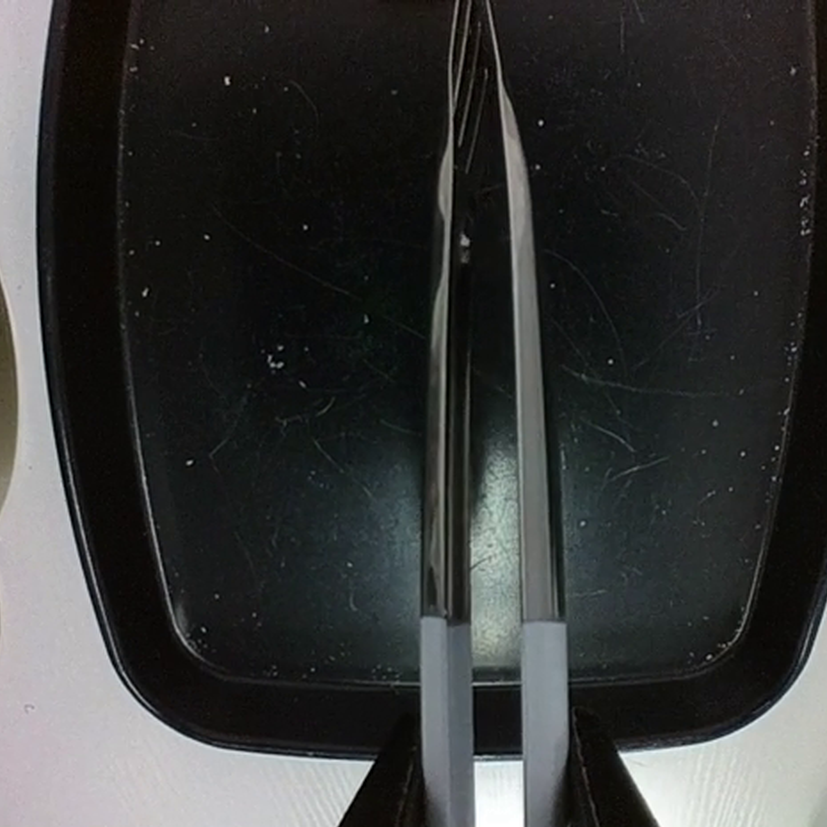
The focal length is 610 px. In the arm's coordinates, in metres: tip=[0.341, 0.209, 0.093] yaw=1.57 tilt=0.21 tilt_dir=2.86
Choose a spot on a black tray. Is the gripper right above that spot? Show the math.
Black tray: pixel (91, 356)
Going straight down, the gripper lands at: (480, 515)
Gap right in the image ≈ -0.114 m
Gap up in the image ≈ 0.057 m
Image right, in the arm's axes = (cos(yaw), sin(yaw)) = (cos(1.57), sin(1.57)) = (0.001, 1.000)
Image up, in the arm's axes = (-sin(yaw), cos(yaw)) = (-1.000, 0.001)
Move = gap right · image right + gap up · image up = -0.114 · (0.001, 1.000) + 0.057 · (-1.000, 0.001) = (-0.057, -0.114) m
Target = tip + move = (0.341, 0.209) + (-0.057, -0.114) = (0.284, 0.095) m
Distance to move = √((-0.057)² + (-0.114)²) = 0.127 m
Lined up (within 0.02 m)? 0.127 ≥ 0.02, so no
